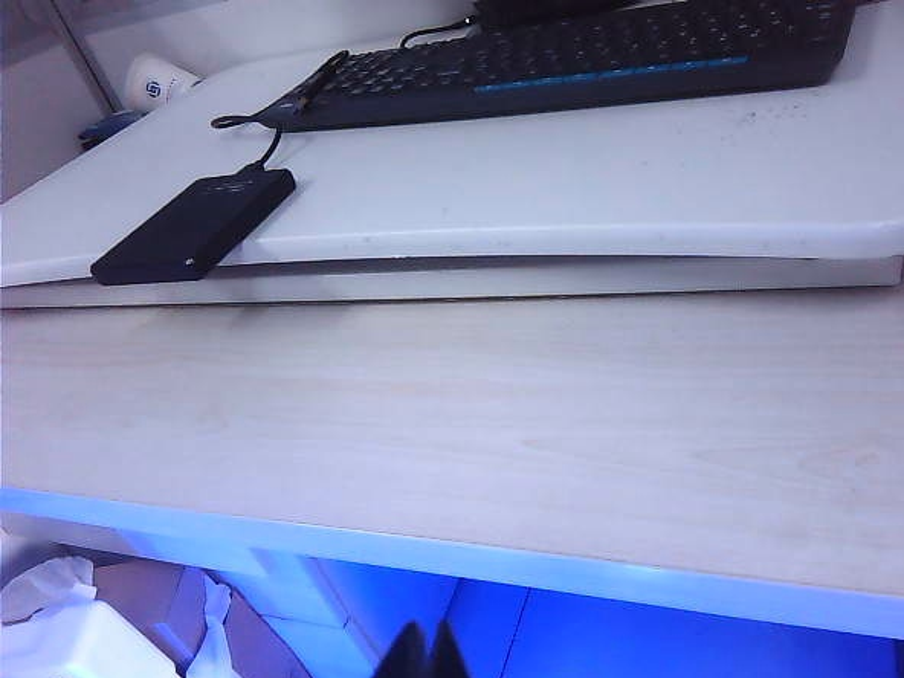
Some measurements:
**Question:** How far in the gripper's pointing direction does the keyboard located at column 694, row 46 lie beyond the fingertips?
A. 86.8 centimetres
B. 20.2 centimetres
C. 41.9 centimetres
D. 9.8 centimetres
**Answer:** C

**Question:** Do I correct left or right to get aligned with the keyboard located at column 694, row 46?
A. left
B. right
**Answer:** B

